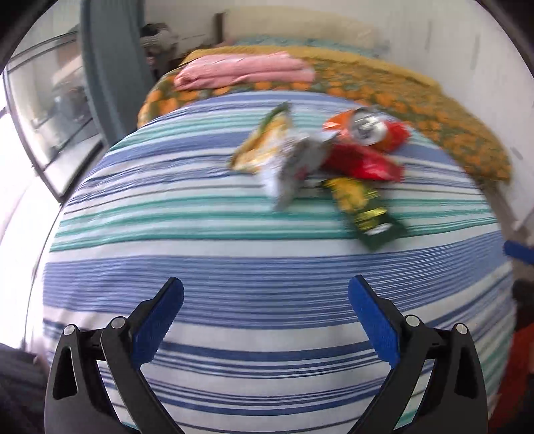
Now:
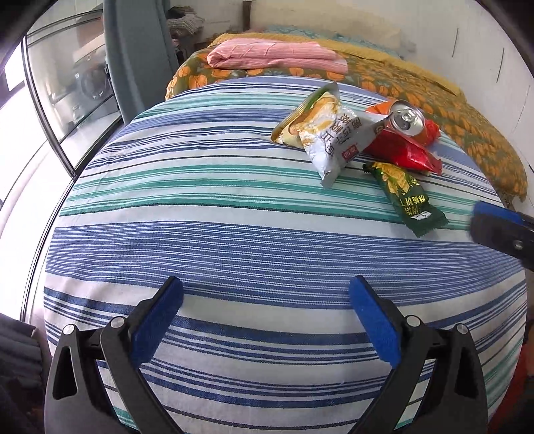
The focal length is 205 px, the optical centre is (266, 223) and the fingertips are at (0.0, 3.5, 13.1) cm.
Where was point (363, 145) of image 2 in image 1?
[314, 165]
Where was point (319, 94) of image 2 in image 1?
[271, 117]
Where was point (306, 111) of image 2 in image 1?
[261, 135]
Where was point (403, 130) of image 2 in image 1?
[361, 139]
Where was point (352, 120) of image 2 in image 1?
[300, 142]
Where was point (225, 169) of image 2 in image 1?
[186, 202]
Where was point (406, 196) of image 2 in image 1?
[361, 211]
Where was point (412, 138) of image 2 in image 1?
[371, 147]
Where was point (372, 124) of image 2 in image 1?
[321, 144]
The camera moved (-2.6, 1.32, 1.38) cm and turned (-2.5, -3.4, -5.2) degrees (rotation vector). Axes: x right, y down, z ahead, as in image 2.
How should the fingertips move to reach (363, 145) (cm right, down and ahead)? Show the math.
Match in image 1: (314, 165)
Lens distortion: too large to triangulate
Depth by eye ≈ 15.3 cm
Right of the camera ≈ 8.4 cm
Down from the camera ≈ -6.8 cm
From the fingertips = (right, down, depth) − fingertips = (8.4, -6.8, 15.3) − (0.0, 3.5, 13.1) = (8.4, -10.3, 2.2) cm
Between the fingers? no
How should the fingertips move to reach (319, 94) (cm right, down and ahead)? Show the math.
Match in image 1: (271, 117)
Lens distortion: too large to triangulate
Depth by eye ≈ 17.0 cm
Right of the camera ≈ 5.3 cm
Down from the camera ≈ -12.9 cm
From the fingertips = (right, down, depth) − fingertips = (5.3, -12.9, 17.0) − (0.0, 3.5, 13.1) = (5.3, -16.4, 3.9) cm
Between the fingers? no
